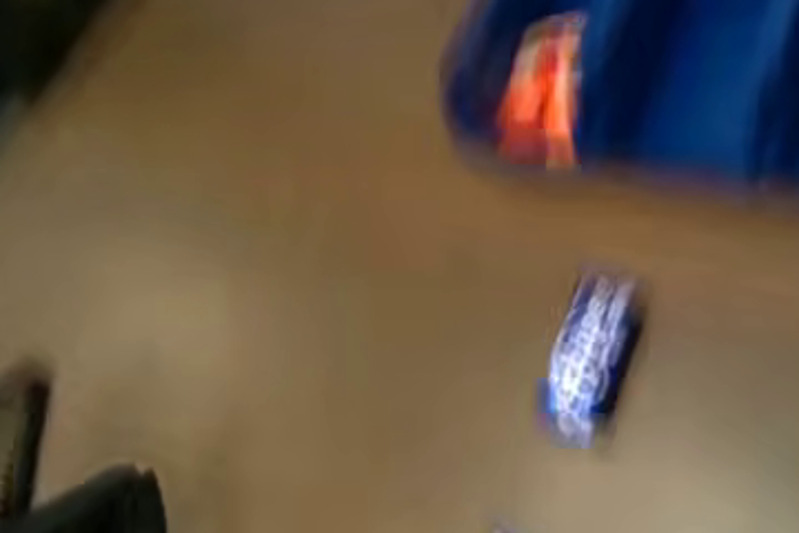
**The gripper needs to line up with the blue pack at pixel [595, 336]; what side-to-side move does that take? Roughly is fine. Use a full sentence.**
The lateral offset of the blue pack at pixel [595, 336] from the gripper fingertips is 43 mm right.

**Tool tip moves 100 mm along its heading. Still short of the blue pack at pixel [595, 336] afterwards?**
yep

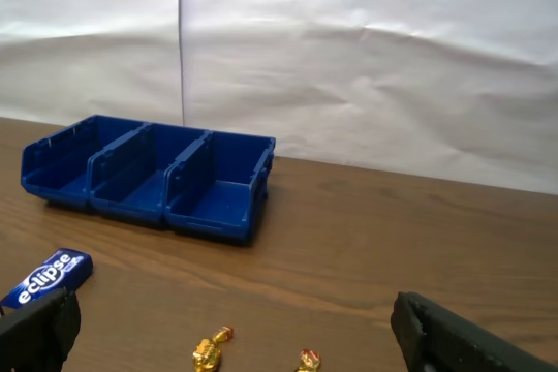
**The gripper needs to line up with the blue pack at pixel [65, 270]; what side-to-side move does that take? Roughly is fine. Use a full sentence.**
The lateral offset of the blue pack at pixel [65, 270] from the gripper fingertips is 164 mm left.

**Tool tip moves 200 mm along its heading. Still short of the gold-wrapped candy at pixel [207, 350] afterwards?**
nope

